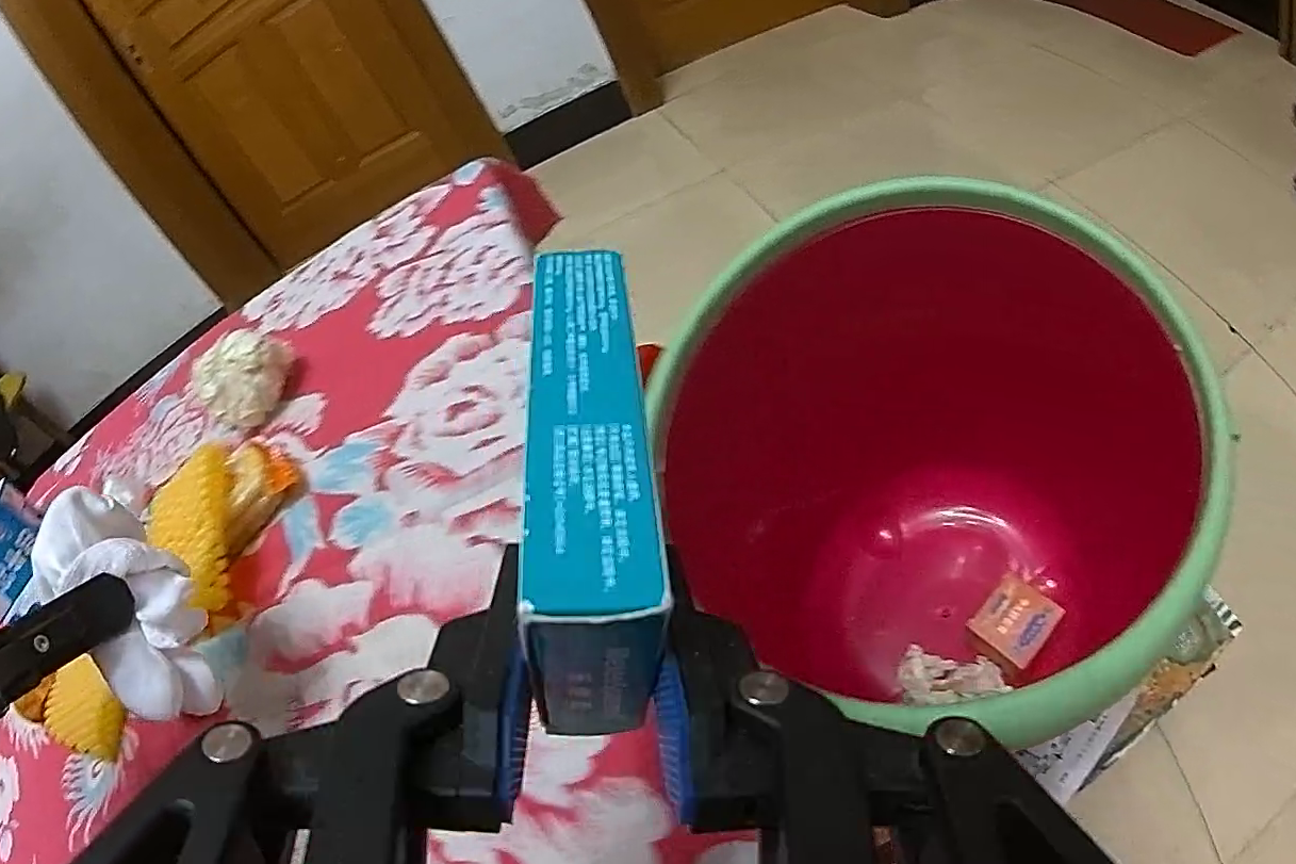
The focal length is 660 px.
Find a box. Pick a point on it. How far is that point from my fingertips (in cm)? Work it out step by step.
Where the fingertips would meet: at (592, 580), depth ≈ 12.9 cm
Box: at (591, 449), depth ≈ 10.0 cm
Ahead = object depth - fingertip depth = 10.0 - 12.9 = -2.9 cm
Right of the fingertips ≈ 0.0 cm
Down from the fingertips ≈ -2.9 cm
Distance = √(ahead² + right² + down²) = √((-2.9)² + 0.0² + (-2.9)²) = 4.1 cm
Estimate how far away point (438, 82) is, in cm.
152.6
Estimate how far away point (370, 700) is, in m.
0.073
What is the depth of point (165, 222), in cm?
155.9
